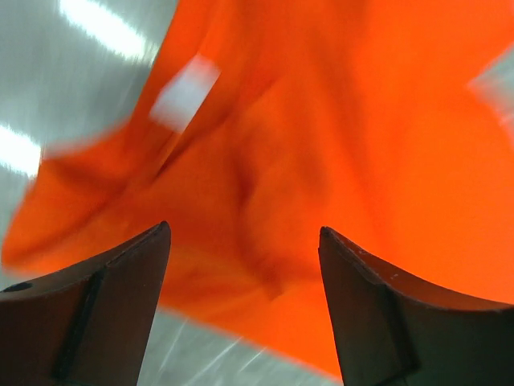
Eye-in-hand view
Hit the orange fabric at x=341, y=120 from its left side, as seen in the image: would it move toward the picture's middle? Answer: No.
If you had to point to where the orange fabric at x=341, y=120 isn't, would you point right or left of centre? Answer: Left.
